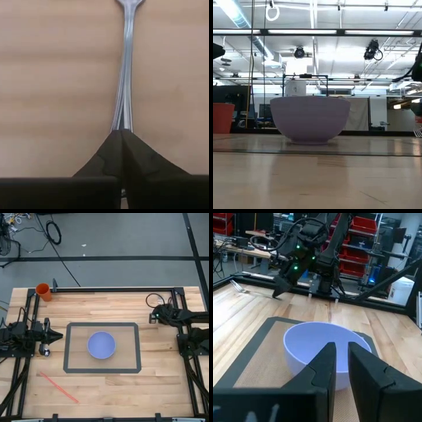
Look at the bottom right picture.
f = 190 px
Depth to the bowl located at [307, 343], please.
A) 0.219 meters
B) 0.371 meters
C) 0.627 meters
B)
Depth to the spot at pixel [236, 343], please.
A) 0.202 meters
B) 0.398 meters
B)
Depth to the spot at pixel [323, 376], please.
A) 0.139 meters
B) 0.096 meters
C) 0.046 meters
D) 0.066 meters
D)
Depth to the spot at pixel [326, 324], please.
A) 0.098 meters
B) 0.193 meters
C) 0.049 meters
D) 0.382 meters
D)
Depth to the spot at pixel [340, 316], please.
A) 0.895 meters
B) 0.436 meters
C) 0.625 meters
C)
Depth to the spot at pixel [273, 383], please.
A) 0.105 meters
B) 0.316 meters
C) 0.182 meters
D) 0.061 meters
B)
